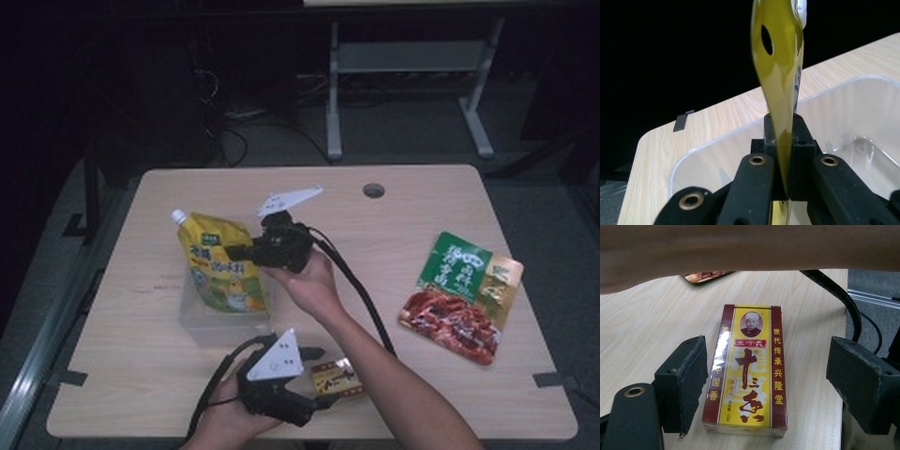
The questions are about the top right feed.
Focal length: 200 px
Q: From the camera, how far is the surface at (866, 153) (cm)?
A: Approx. 24.3 cm.
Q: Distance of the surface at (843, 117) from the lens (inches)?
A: Approx. 9.4 in.
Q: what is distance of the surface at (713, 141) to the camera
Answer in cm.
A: Approx. 21.0 cm.
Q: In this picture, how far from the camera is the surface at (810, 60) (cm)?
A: Approx. 96.7 cm.
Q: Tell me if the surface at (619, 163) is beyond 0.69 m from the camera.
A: Yes.
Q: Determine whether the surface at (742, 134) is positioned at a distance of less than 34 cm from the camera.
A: Yes.
